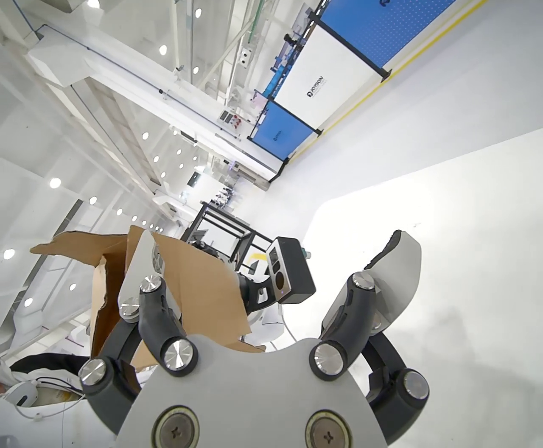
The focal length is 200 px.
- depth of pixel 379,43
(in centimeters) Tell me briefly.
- Pixel 379,43 sits 211 centimeters from the camera.
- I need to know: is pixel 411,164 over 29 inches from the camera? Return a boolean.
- True
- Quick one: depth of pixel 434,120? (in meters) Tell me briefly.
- In this image, the depth of pixel 434,120 is roughly 1.36 meters.
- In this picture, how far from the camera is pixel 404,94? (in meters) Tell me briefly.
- The camera sees pixel 404,94 at a depth of 1.85 meters.
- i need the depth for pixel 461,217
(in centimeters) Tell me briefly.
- Pixel 461,217 has a depth from the camera of 28 centimeters.
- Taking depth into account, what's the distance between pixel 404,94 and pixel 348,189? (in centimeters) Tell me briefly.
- The 3D distance between pixel 404,94 and pixel 348,189 comes to 107 centimeters.
